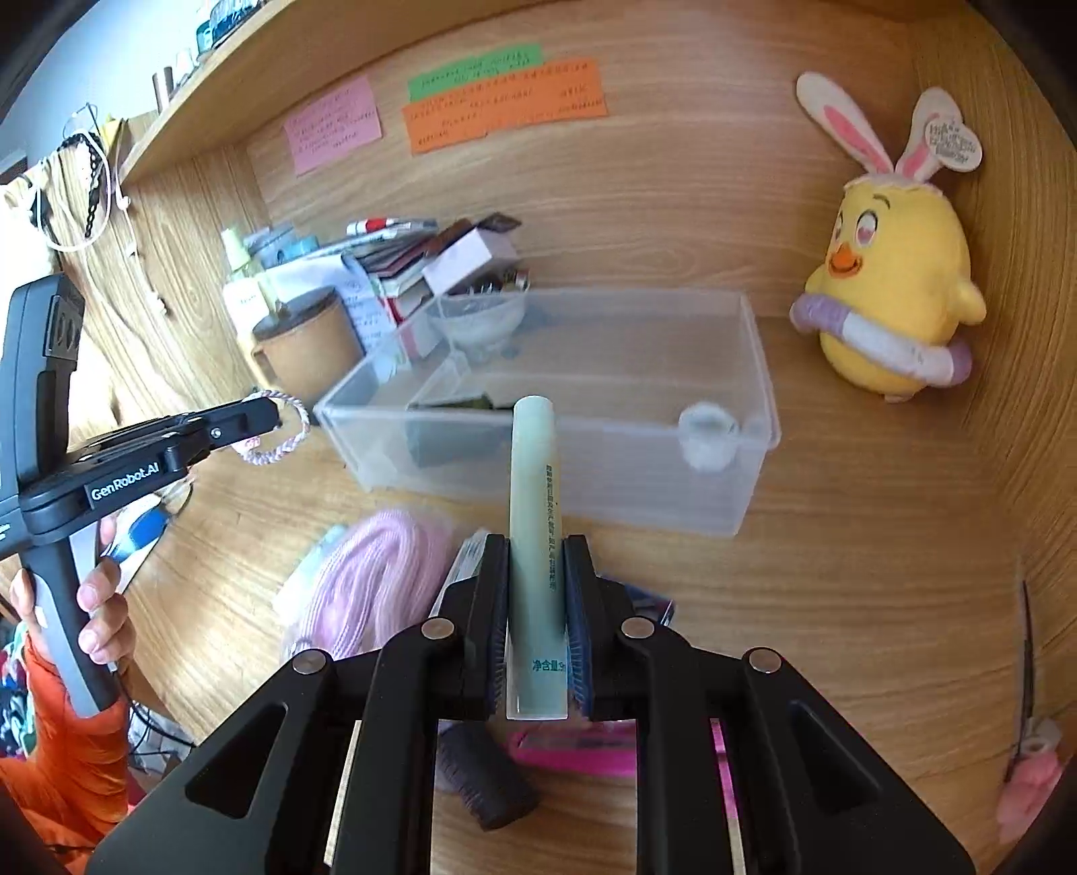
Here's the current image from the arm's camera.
<question>Seen from the camera, does reaching the pale green tube at 536,688 from its right put the hand between the yellow bunny-eared chick plush at 865,265 and the pale green tube at 536,688?</question>
<answer>yes</answer>
<question>Would the yellow bunny-eared chick plush at 865,265 lead if the pale green tube at 536,688 and the yellow bunny-eared chick plush at 865,265 got reeled in toward the camera together?</question>
<answer>no</answer>
<question>Would a depth camera at this viewpoint give the yellow bunny-eared chick plush at 865,265 a lesser depth reading than the pale green tube at 536,688?</question>
<answer>no</answer>
<question>Discarding the one that sits lower in the picture, which of the pale green tube at 536,688 or the yellow bunny-eared chick plush at 865,265 is kept?</question>
<answer>the yellow bunny-eared chick plush</answer>
<question>Horizontally in the camera view, the space between the pale green tube at 536,688 and the yellow bunny-eared chick plush at 865,265 lies on which side of the pale green tube at 536,688, left or right?</question>
<answer>right</answer>
